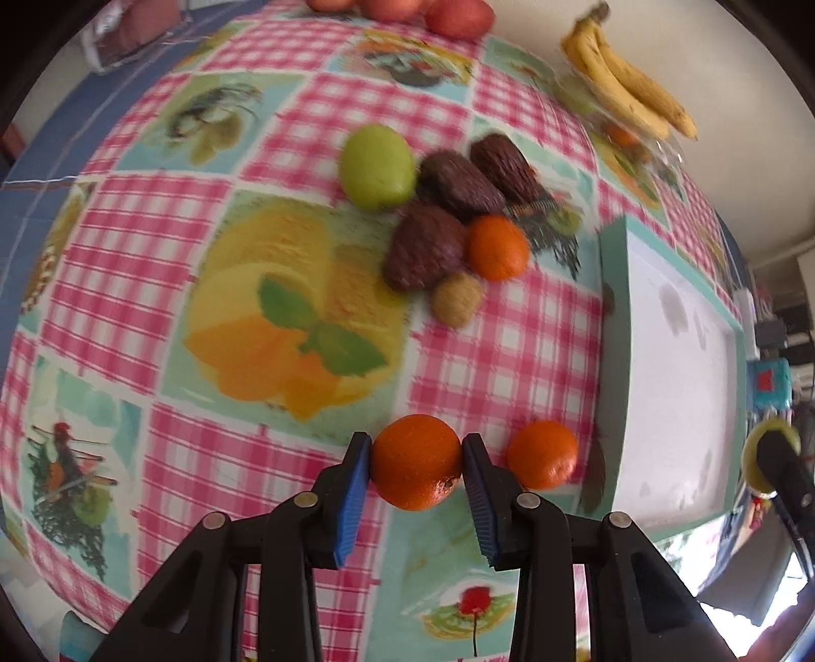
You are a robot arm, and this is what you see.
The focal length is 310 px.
Nudging the white tray at x=614, y=356 so it sits further from the image's vertical centre line means moving it which way, left or right?
Answer: right
If the image were rotated a full 360 degrees, which side would the white tray at x=614, y=356 be on, right or left?
Answer: right
